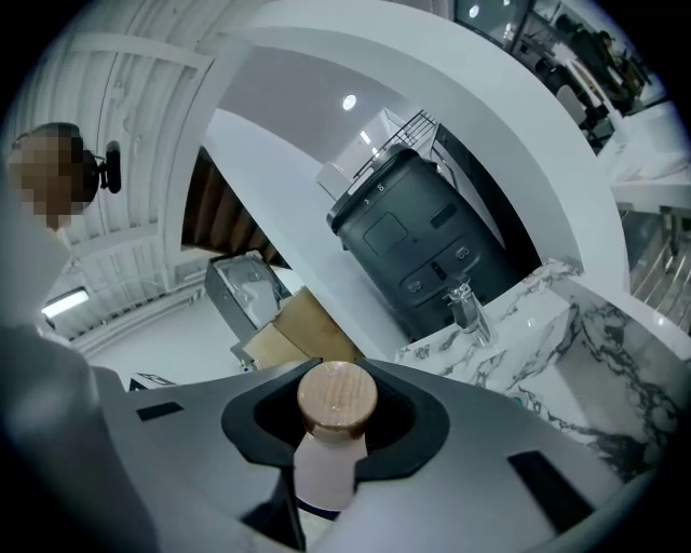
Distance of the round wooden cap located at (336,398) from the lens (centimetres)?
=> 8 cm
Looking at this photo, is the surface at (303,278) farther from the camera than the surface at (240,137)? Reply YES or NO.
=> NO
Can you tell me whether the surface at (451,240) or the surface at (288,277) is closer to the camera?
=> the surface at (451,240)
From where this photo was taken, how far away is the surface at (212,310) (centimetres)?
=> 259 cm
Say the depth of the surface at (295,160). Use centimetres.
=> 175 cm
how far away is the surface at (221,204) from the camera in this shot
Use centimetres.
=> 156 cm
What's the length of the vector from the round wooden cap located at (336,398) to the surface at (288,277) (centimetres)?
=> 285 cm
